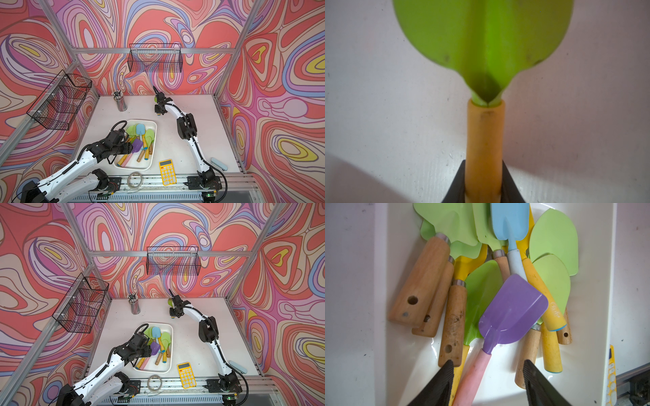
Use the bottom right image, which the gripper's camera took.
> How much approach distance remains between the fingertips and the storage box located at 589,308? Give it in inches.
Close to 3.2 inches.
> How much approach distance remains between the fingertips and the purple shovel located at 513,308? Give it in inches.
Close to 2.2 inches.
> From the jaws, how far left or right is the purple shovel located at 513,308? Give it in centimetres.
Looks like 3.0 centimetres right.
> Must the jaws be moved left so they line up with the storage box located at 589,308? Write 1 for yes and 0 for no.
0
